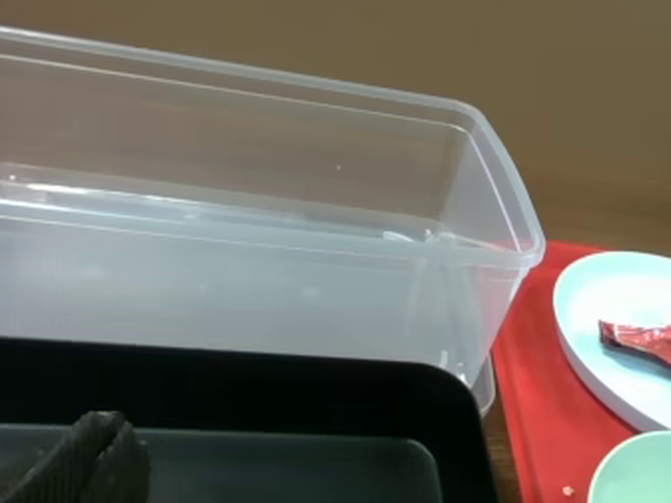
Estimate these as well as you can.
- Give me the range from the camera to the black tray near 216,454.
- 29.6 cm
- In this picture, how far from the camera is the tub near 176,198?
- 45.5 cm
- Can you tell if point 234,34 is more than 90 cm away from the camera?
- no
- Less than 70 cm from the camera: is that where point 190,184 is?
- yes
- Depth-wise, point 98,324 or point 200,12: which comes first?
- point 98,324
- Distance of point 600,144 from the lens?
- 61.6 cm
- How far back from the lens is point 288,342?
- 29.6 cm
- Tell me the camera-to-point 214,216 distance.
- 44.5 cm
